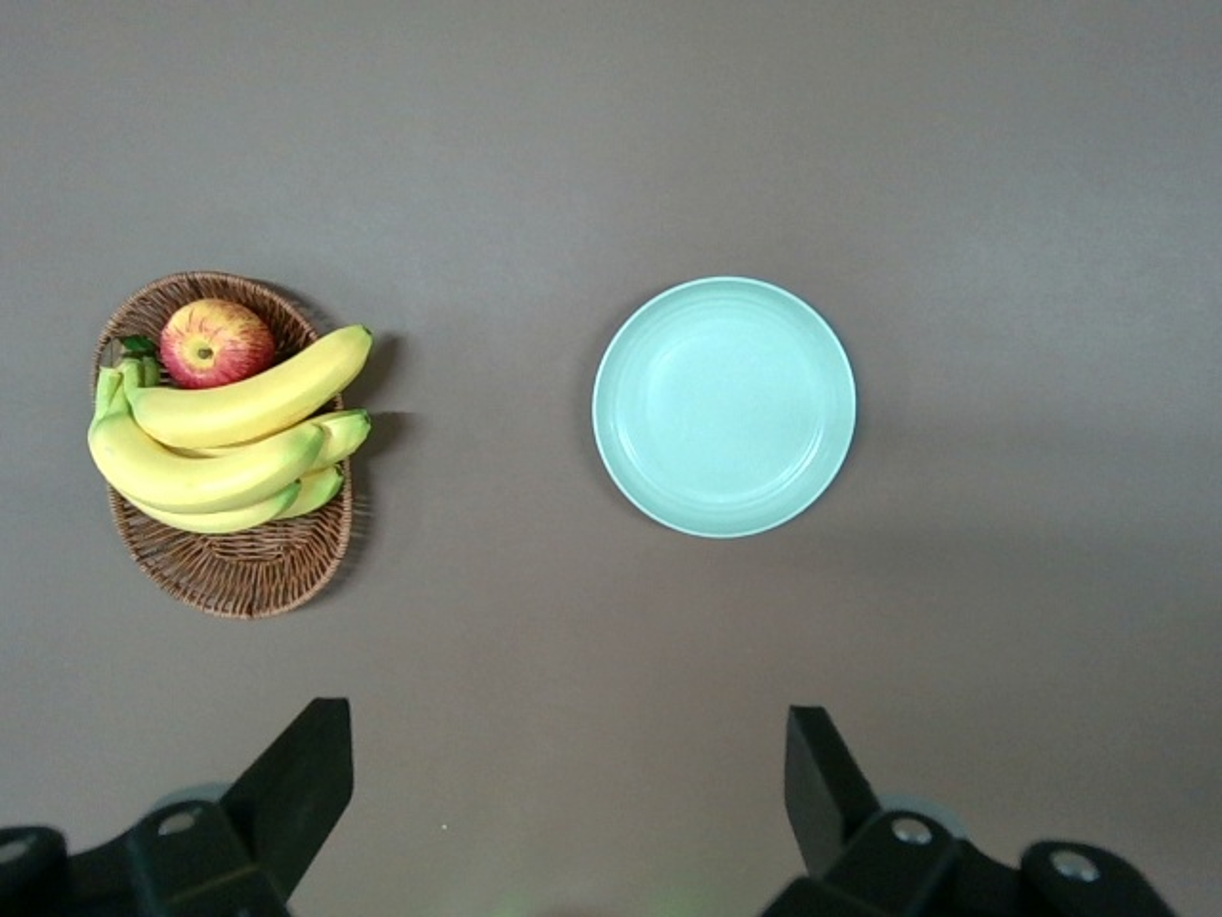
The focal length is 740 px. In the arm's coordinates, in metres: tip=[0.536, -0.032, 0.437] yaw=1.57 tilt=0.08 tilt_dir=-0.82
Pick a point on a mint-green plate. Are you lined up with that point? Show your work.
Mint-green plate: pixel (722, 386)
Where the gripper would land: (637, 466)
Offset right in the picture: about 0.067 m
Offset up in the picture: about 0.061 m
Picture right, in the arm's axes = (cos(yaw), sin(yaw)) = (cos(1.57), sin(1.57)) = (0.001, 1.000)
Picture up, in the arm's axes = (-sin(yaw), cos(yaw)) = (-1.000, 0.001)
Move = offset right * picture right + offset up * picture up = 0.067 * (0.001, 1.000) + 0.061 * (-1.000, 0.001) = (-0.061, 0.067) m
Goal = tip + move = (0.536, -0.032) + (-0.061, 0.067) = (0.475, 0.035) m
Distance to move = sqrt((-0.061)^2 + 0.067^2) = 0.091 m
Lined up (within 0.02 m)? 0.091 >= 0.02, so no
